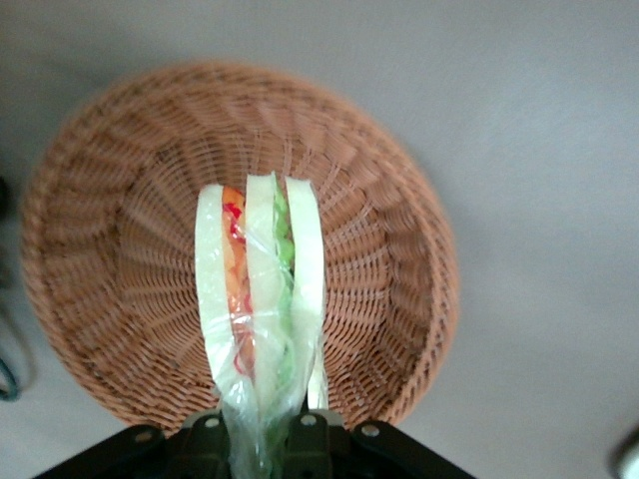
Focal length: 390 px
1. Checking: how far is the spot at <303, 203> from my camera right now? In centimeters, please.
14.0 centimeters, roughly.
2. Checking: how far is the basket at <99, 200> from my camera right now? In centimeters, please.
27.3 centimeters, roughly.
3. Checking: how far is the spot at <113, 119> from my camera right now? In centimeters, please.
22.8 centimeters, roughly.
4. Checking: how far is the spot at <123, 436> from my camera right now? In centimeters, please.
10.3 centimeters, roughly.
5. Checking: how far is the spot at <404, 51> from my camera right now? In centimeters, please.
24.6 centimeters, roughly.
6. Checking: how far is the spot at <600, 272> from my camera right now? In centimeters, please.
28.3 centimeters, roughly.
